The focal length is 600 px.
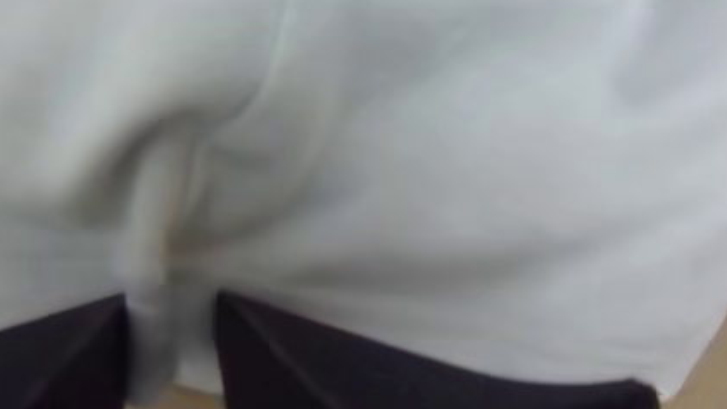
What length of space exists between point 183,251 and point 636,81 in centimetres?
11.2

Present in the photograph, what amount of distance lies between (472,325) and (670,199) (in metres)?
0.068

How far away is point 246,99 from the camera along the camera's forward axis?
0.332ft

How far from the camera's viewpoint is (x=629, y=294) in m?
0.143

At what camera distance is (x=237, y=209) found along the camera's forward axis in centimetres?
10.5

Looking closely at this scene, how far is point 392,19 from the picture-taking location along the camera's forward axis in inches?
4.35

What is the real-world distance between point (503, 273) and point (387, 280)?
27mm

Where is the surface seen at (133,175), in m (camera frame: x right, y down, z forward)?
(-0.040, -0.005, 0.099)

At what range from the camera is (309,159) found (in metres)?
0.107

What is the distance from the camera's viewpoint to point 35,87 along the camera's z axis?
0.299 feet

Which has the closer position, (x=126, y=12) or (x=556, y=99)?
(x=126, y=12)

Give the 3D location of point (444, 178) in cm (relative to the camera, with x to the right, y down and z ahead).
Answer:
(1.6, -0.5, 11.4)

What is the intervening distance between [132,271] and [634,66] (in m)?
0.123

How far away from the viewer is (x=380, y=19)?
0.109 metres

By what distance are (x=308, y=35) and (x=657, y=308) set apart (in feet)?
0.385

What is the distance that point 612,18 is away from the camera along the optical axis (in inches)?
5.13

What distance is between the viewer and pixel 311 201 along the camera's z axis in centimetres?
10.8

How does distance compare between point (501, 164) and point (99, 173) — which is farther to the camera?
point (501, 164)

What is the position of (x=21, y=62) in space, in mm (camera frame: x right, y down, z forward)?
(-60, -25, 91)

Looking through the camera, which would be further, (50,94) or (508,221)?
(508,221)

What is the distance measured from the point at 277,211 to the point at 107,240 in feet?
0.102
